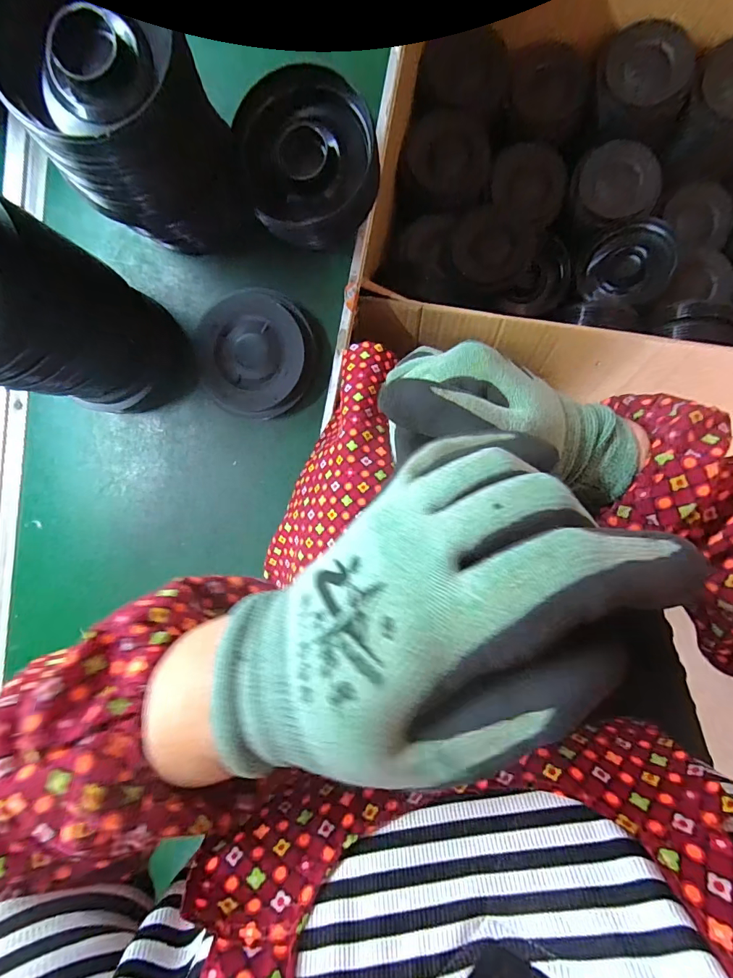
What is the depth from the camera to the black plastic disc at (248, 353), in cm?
41.6
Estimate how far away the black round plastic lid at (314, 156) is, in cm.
37.2
